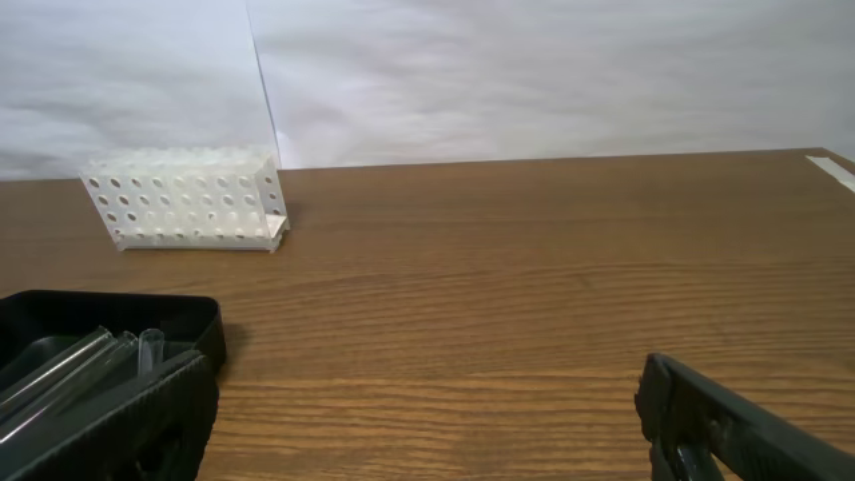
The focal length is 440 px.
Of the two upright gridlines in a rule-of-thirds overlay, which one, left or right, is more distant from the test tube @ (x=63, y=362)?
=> Right.
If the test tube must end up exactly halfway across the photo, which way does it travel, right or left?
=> Right.
